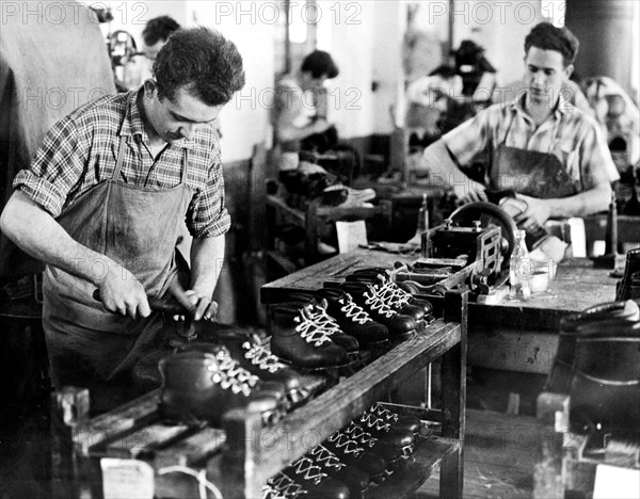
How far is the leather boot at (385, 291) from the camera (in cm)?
292.2
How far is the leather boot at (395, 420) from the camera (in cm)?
307.0
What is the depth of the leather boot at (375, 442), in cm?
287.1
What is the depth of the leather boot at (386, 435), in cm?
296.7
